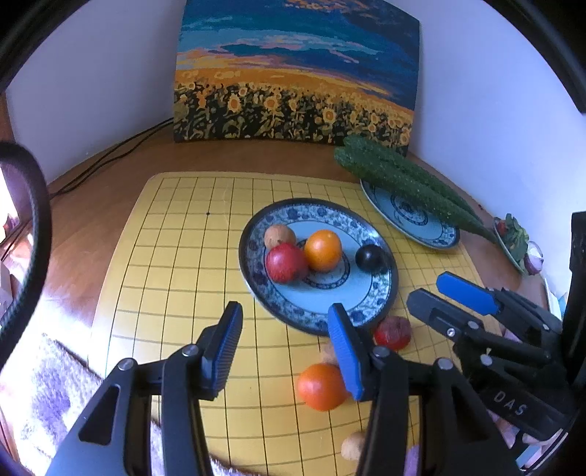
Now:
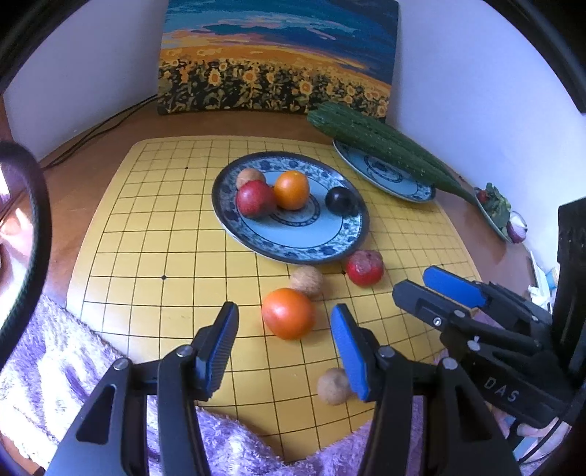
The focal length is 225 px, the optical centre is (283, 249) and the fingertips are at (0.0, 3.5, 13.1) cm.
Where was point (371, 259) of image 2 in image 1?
[400, 328]
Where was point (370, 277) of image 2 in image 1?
[398, 345]
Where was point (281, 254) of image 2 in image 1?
[312, 324]
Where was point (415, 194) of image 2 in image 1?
[440, 238]
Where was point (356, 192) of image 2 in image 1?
[384, 243]
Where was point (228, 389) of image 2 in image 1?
[260, 452]
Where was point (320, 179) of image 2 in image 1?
[349, 229]
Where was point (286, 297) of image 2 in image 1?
[317, 372]
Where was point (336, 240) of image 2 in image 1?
[365, 303]
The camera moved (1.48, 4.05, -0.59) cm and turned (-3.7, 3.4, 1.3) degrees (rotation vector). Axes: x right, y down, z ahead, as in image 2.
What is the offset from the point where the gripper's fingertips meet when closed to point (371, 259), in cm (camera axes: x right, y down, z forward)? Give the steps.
Same point in image 1: (400, 328)
Lens distortion: too large to triangulate
Depth by eye: about 15.9 cm
Right of the camera: about 6.6 cm
Down from the camera: about 0.8 cm
From the fingertips = (right, down, depth) - fingertips = (6.6, 0.8, 15.9) - (0.0, 3.5, 13.1) = (6.6, -2.7, 2.8) cm
Would the fingertips close on that exact spot? no
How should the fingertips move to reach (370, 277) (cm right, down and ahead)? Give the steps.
Same point in image 1: (398, 345)
Lens distortion: too large to triangulate
Depth by eye: about 15.7 cm
Right of the camera: about 6.5 cm
Down from the camera: about 2.1 cm
From the fingertips = (right, down, depth) - fingertips = (6.5, 2.1, 15.7) - (0.0, 3.5, 13.1) = (6.5, -1.4, 2.6) cm
Would the fingertips close on that exact spot? no
